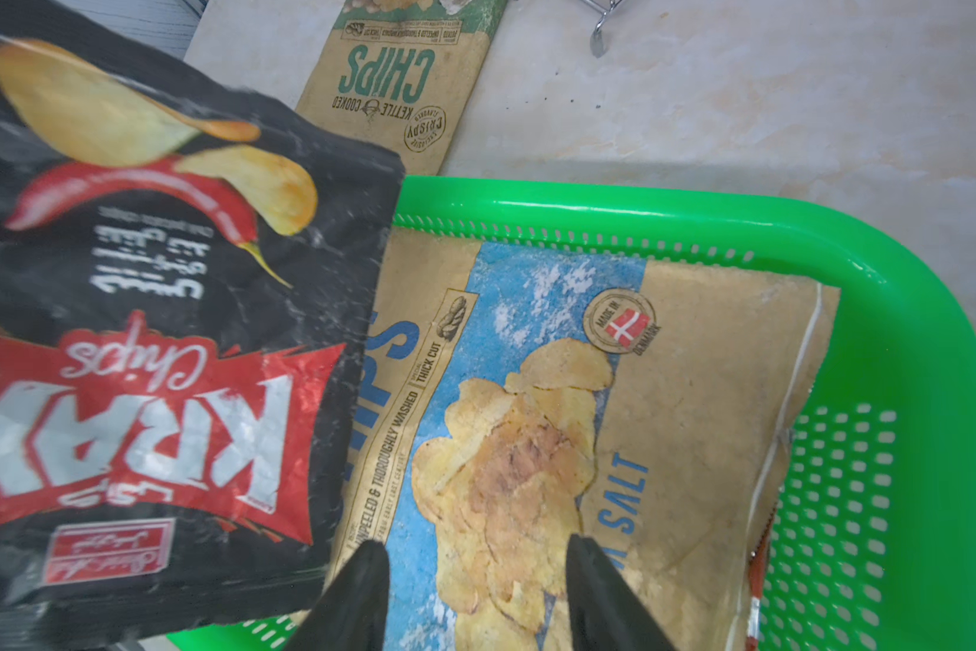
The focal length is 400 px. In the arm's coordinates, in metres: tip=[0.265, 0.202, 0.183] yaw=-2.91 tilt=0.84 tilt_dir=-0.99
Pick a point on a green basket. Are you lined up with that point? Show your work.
Green basket: pixel (881, 531)
Going straight down, the gripper lands at: (544, 511)
Error right in the image ≈ 0.114 m
Error up in the image ≈ -0.002 m
Image right, in the arm's axes = (cos(yaw), sin(yaw)) = (cos(-2.91), sin(-2.91)) = (-0.973, -0.230)
Image up, in the arm's axes = (-sin(yaw), cos(yaw)) = (0.230, -0.973)
Move = error right × image right + error up × image up = 0.114 × (-0.973, -0.230) + (-0.002) × (0.230, -0.973) = (-0.111, -0.024) m
New position = tip + move = (0.265, 0.202) + (-0.111, -0.024) = (0.154, 0.178) m
Distance to move = √((-0.111)² + (-0.024)²) = 0.114 m
Lined up (within 0.02 m)? 0.114 ≥ 0.02, so no
